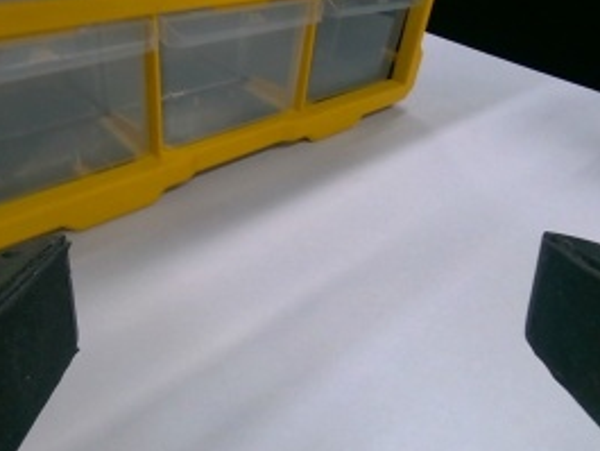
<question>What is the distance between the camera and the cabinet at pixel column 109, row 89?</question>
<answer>24.8 centimeters</answer>
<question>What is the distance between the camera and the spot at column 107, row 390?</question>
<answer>19.2 centimeters</answer>
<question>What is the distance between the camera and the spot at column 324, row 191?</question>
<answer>33.1 centimeters</answer>
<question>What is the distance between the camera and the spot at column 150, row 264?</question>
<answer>25.3 centimeters</answer>
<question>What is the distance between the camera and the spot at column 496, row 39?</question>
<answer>104.5 centimeters</answer>
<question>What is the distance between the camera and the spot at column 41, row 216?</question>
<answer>24.1 centimeters</answer>
